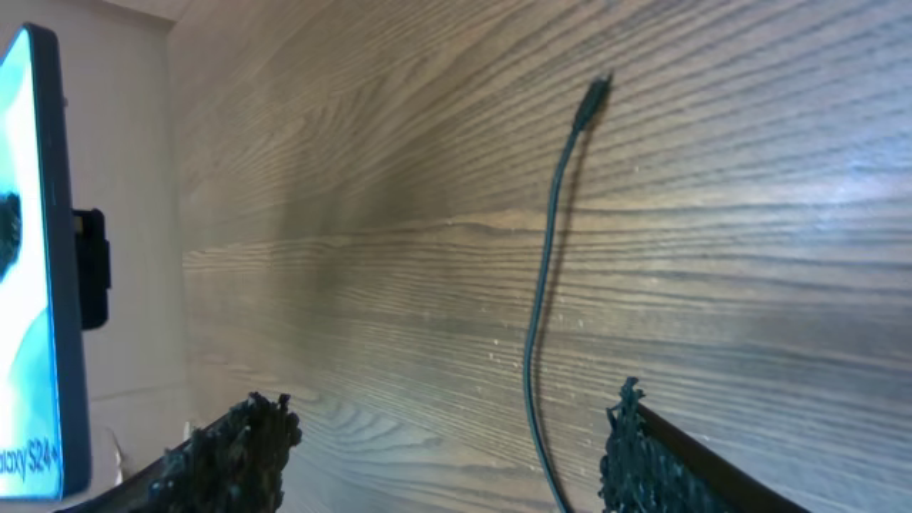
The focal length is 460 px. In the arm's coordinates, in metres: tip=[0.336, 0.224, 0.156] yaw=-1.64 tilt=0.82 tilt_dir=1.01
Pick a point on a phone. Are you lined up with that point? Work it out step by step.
Phone: at (46, 451)
Spot straight below the gripper: (699, 311)
Gap right in the image ~ -0.112 m
Gap up in the image ~ -0.027 m
Image right, in the arm's axes = (cos(yaw), sin(yaw)) = (cos(-1.64), sin(-1.64)) = (-0.069, -0.998)
Image up, in the arm's axes = (-sin(yaw), cos(yaw)) = (0.998, -0.069)
Move = gap right * image right + gap up * image up = -0.112 * (-0.069, -0.998) + (-0.027) * (0.998, -0.069) = (-0.019, 0.114) m
Target = tip + move = (0.336, 0.224) + (-0.019, 0.114) = (0.317, 0.338) m
Distance to move = sqrt((-0.019)**2 + 0.114**2) = 0.116 m
Lined up (within 0.02 m)? 0.116 >= 0.02, so no
